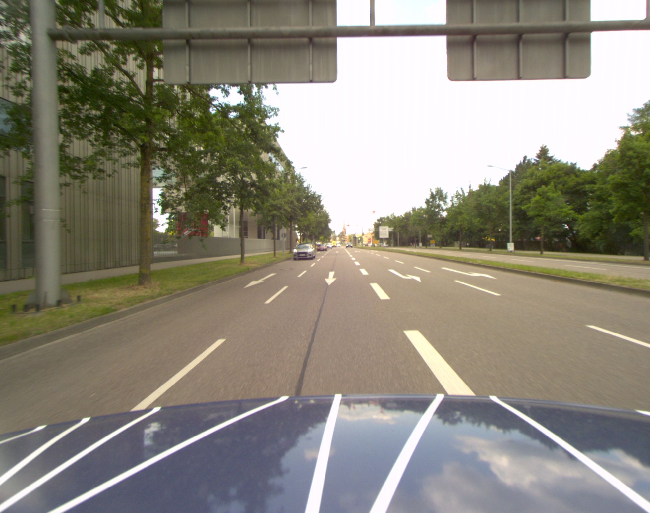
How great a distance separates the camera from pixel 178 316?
747 centimetres

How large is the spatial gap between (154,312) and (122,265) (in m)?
13.3

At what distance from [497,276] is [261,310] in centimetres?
965

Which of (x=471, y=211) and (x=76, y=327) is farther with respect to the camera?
(x=471, y=211)

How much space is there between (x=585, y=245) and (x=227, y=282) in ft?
149

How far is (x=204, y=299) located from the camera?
31.7 feet

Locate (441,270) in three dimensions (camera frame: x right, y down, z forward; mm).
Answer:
(5892, 691, 14899)

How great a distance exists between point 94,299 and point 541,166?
54.5 m

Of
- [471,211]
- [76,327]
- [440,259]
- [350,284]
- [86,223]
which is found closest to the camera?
[76,327]

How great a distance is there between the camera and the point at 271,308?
7.92 meters

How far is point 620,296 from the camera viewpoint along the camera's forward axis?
23.9 ft

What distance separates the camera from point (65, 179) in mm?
8981

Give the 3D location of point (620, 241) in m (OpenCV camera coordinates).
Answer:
(29.63, -1.53, 28.75)

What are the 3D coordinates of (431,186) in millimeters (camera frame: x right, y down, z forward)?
(20898, -13648, 57559)

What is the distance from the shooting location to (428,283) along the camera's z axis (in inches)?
426

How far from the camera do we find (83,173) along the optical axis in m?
8.69

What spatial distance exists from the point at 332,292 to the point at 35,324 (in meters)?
7.00

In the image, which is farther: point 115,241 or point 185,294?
point 115,241

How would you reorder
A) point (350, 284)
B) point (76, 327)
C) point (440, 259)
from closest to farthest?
point (76, 327) → point (350, 284) → point (440, 259)

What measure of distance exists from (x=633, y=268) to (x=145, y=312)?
22968 mm

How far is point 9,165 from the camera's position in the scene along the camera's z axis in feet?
41.2

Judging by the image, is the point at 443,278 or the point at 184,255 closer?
the point at 443,278

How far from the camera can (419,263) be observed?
64.6 ft
